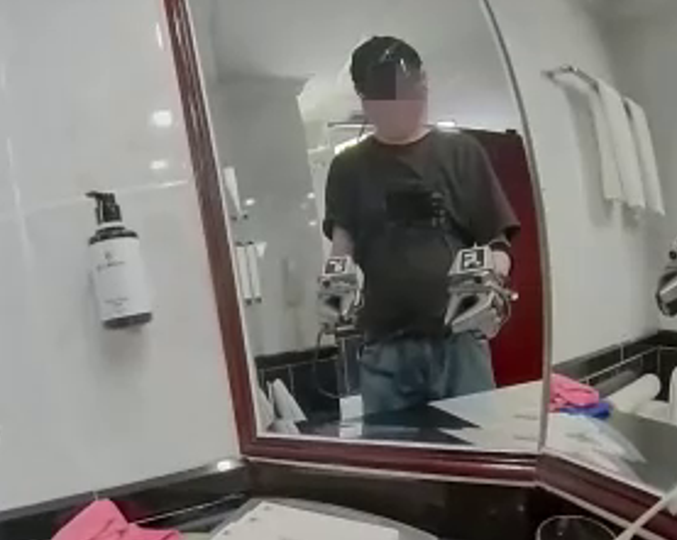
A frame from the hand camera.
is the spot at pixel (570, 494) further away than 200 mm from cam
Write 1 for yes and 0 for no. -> 1
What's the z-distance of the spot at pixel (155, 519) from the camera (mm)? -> 399 mm
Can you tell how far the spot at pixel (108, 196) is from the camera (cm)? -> 39.9 cm
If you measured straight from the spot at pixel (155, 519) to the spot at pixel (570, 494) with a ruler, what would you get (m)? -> 0.535 m
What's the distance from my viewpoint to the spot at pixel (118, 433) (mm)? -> 401 mm
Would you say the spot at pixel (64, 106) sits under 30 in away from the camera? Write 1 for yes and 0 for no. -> 1
